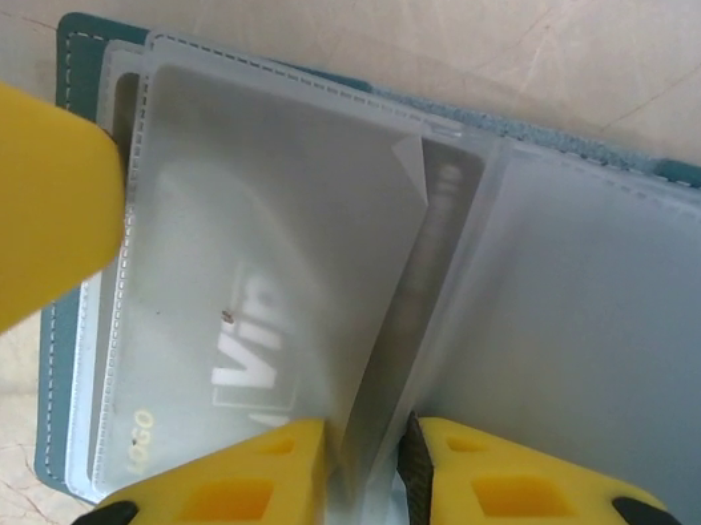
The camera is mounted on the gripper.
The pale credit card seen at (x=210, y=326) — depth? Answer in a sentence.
Measured from the camera, the pale credit card seen at (x=210, y=326) is 9.2 centimetres away.
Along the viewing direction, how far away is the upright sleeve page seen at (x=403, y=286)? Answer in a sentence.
From the viewpoint of this photo, the upright sleeve page seen at (x=403, y=286) is 8.0 centimetres away.
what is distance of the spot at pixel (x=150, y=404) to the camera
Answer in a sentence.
The camera is separated from the spot at pixel (x=150, y=404) by 9.9 centimetres.
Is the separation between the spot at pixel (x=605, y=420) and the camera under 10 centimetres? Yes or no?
yes
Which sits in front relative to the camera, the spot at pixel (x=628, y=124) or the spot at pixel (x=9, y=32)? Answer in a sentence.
When the spot at pixel (x=628, y=124) and the spot at pixel (x=9, y=32) are compared by distance to the camera, the closer is the spot at pixel (x=628, y=124).
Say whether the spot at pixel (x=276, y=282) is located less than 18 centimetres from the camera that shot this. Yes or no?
yes
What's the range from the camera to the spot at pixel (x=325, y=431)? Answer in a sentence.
The z-distance from the camera to the spot at pixel (x=325, y=431) is 9.0 centimetres.
